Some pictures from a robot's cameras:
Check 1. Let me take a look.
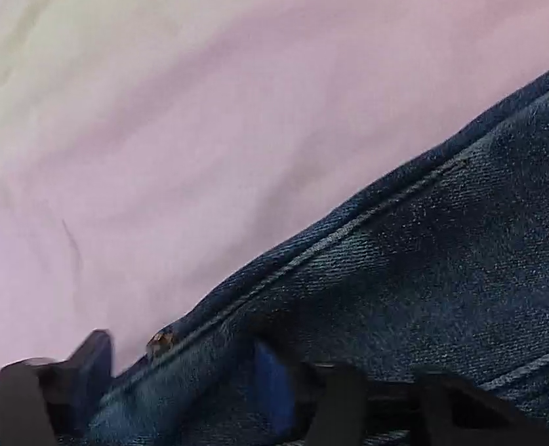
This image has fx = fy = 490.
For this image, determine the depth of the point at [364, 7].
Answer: 0.212 meters from the camera.
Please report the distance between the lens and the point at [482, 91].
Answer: Close to 0.177 meters.
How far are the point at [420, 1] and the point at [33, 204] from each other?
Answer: I'd say 0.236 meters.
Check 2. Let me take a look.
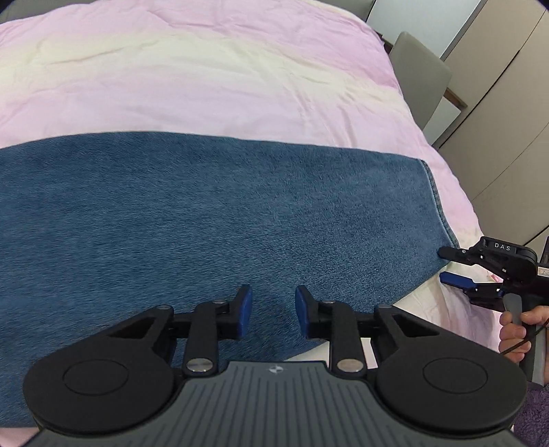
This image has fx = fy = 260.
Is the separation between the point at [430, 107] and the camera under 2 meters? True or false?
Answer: true
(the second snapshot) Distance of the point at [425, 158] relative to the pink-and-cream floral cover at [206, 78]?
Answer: They're about 0.489 meters apart.
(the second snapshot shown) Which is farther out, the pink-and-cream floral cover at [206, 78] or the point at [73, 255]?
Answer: Farther: the pink-and-cream floral cover at [206, 78]
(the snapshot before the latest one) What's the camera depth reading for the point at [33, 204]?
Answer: Depth: 0.262 meters.
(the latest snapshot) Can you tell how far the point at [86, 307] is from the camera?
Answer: The depth is 0.138 meters.
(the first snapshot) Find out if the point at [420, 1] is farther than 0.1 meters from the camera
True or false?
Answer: true
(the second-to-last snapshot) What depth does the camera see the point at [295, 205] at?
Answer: About 0.191 meters from the camera.
